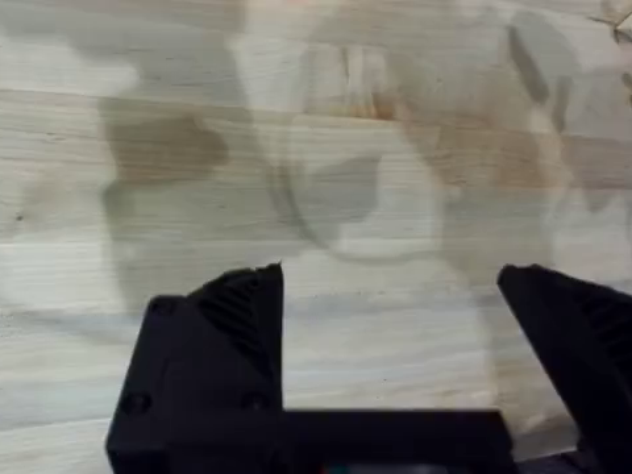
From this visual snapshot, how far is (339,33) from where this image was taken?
0.324 m

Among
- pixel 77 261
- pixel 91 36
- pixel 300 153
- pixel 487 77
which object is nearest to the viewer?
pixel 91 36

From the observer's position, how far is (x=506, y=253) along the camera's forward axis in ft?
1.455

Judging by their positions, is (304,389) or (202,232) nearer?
(202,232)

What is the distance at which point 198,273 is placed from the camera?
33.8 centimetres

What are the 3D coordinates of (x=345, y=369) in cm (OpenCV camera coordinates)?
(2.5, 11.4, 41.6)

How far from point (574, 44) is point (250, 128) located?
0.275 meters

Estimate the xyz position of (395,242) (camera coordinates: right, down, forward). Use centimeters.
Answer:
(6.4, 0.5, 39.5)

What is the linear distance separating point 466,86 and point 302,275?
0.191 metres

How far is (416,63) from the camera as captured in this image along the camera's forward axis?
0.353 m

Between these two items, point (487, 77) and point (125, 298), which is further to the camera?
point (487, 77)

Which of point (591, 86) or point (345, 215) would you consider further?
point (591, 86)

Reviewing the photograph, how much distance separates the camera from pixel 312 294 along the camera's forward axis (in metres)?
0.380

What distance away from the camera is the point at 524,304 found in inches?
6.84

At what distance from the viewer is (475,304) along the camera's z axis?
449 millimetres

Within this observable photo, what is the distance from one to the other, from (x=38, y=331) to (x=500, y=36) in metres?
0.392

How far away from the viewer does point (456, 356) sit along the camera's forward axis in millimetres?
461

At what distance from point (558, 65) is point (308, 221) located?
0.240 metres

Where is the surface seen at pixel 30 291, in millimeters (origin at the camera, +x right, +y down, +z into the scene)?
(-184, 35, 298)

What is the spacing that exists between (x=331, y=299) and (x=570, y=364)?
0.818ft

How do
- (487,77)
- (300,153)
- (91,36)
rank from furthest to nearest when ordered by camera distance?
(487,77) > (300,153) > (91,36)

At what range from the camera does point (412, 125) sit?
367 mm

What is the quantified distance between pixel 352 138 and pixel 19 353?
273mm
